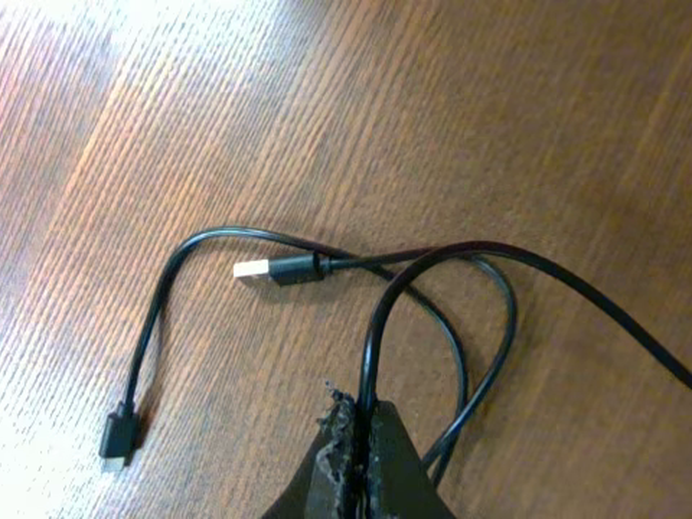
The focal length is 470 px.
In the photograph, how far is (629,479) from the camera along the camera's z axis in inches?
6.12

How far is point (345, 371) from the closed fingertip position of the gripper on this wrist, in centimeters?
7.8

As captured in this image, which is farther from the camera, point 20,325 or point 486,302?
point 20,325

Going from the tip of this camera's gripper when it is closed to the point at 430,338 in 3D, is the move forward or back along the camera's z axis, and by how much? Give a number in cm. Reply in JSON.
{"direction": "forward", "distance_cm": 7.3}

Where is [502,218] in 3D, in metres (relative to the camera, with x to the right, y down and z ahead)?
(0.057, -0.015, 0.166)

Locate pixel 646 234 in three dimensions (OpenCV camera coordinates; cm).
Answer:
(10.6, -0.9, 15.8)

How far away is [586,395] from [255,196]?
0.140 metres

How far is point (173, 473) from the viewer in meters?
0.181

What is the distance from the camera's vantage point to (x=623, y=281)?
15.9 centimetres

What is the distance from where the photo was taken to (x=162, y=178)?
0.188 metres

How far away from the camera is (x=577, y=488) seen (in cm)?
15.8

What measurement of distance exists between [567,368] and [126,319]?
0.166 m

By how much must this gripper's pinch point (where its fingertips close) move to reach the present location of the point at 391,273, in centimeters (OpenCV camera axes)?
(1.2, -2.9, 7.4)

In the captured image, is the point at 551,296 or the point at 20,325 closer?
the point at 551,296

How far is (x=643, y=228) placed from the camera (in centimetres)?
15.8

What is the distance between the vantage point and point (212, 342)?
181 mm

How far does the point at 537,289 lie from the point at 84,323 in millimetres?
174

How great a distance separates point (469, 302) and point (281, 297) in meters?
0.069

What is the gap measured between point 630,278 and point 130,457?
0.197 metres

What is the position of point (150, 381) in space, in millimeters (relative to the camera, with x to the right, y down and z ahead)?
(-75, 47, 184)

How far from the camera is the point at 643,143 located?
0.160 metres

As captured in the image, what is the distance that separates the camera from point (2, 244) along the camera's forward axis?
0.196 m

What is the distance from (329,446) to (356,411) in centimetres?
1.5

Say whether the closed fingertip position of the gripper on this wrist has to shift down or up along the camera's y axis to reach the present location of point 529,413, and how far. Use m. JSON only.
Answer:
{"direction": "down", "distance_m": 0.021}

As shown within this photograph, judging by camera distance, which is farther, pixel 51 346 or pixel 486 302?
pixel 51 346
